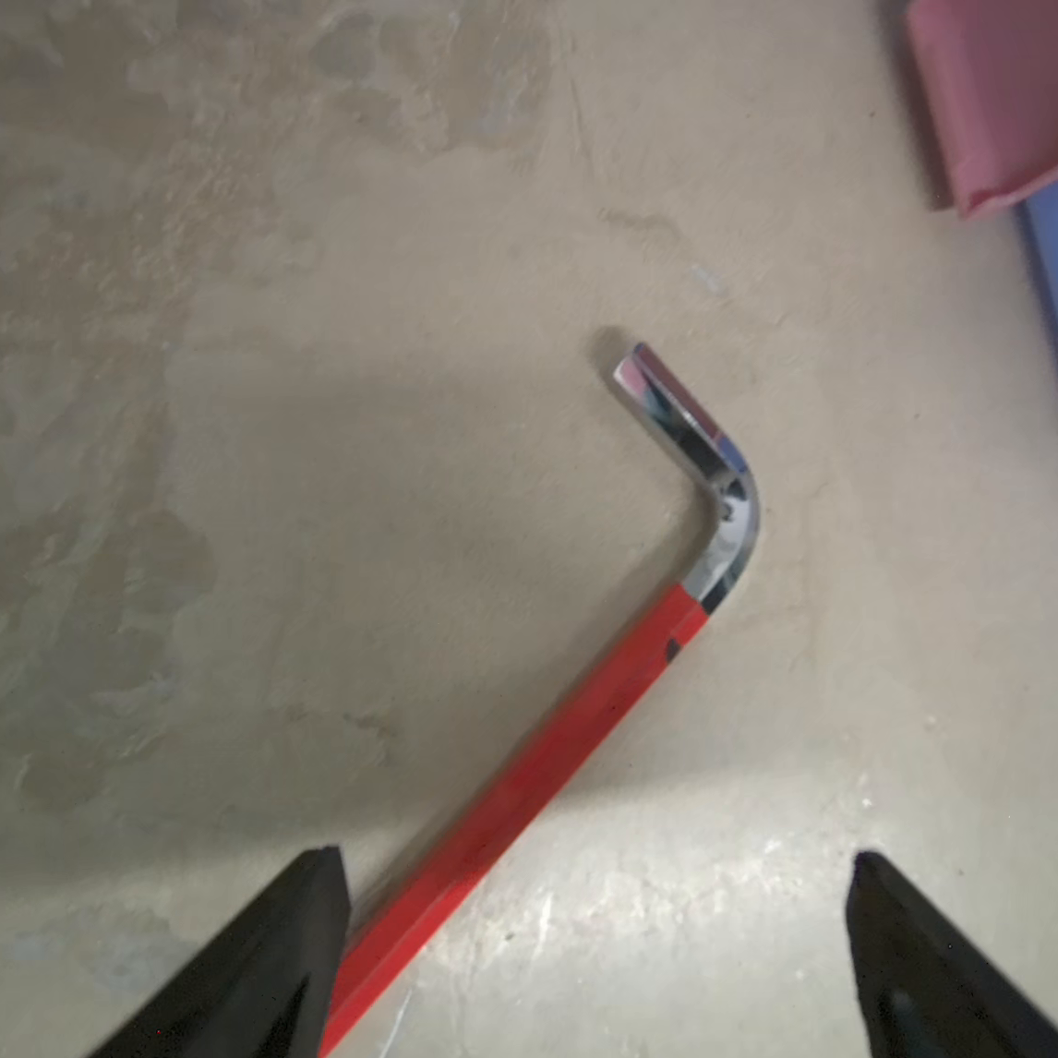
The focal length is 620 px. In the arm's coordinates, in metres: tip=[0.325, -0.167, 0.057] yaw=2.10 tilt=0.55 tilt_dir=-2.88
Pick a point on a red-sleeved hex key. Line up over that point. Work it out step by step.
Red-sleeved hex key: pixel (564, 739)
Where the gripper would land: (558, 809)
Offset right in the picture ≈ 0.002 m
Offset up in the picture ≈ 0.013 m
Picture right, in the arm's axes = (cos(yaw), sin(yaw)) = (cos(2.10), sin(2.10)) = (-0.505, 0.863)
Picture up, in the arm's axes = (-sin(yaw), cos(yaw)) = (-0.863, -0.505)
Move = offset right × picture right + offset up × picture up = 0.002 × (-0.505, 0.863) + 0.013 × (-0.863, -0.505) = (-0.012, -0.005) m
New position = tip + move = (0.325, -0.167) + (-0.012, -0.005) = (0.313, -0.172) m
Length of the move = √((-0.012)² + (-0.005)²) = 0.013 m
Already lined up (within 0.02 m)? 0.013 < 0.02, so yes
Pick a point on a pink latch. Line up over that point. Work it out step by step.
Pink latch: pixel (1015, 95)
Where the gripper would land: (558, 809)
Offset right in the picture ≈ 0.097 m
Offset up in the picture ≈ 0.142 m
Picture right, in the arm's axes = (cos(yaw), sin(yaw)) = (cos(2.10), sin(2.10)) = (-0.505, 0.863)
Picture up, in the arm's axes = (-sin(yaw), cos(yaw)) = (-0.863, -0.505)
Move = offset right × picture right + offset up × picture up = 0.097 × (-0.505, 0.863) + 0.142 × (-0.863, -0.505) = (-0.172, 0.012) m
New position = tip + move = (0.325, -0.167) + (-0.172, 0.012) = (0.153, -0.155) m
Length of the move = √((-0.172)² + 0.012²) = 0.172 m
Already lined up (within 0.02 m)? 0.172 ≥ 0.02, so no
